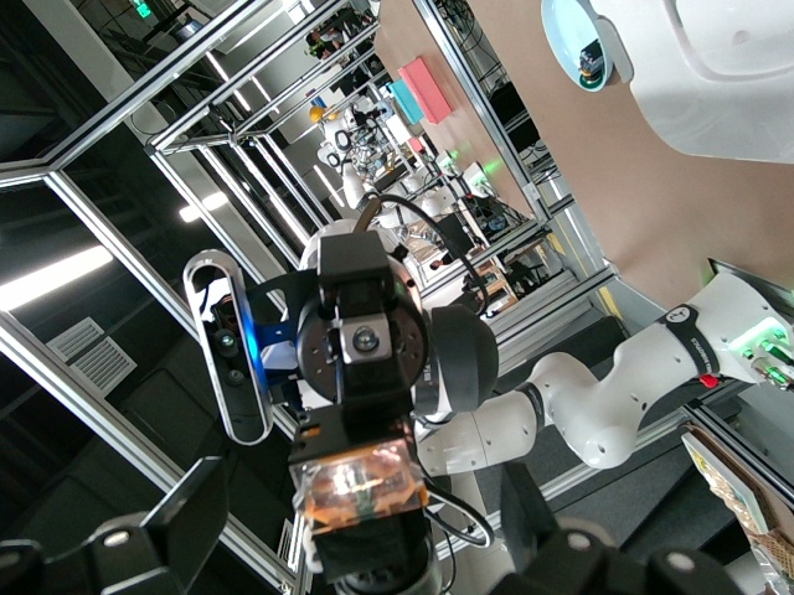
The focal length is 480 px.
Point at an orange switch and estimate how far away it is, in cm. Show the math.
Pixel: (360, 490)
Endpoints: (301, 501), (419, 469)
Apparent size = sqrt((419 - 301)^2 + (501 - 469)^2) = 122 px
Actual size: about 5.6 cm
Depth = focal length * actual size / apparent size = 480 * 5.6 / 122 = 22.0 cm
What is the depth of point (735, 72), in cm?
32.1
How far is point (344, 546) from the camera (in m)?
0.227
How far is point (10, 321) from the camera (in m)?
0.877
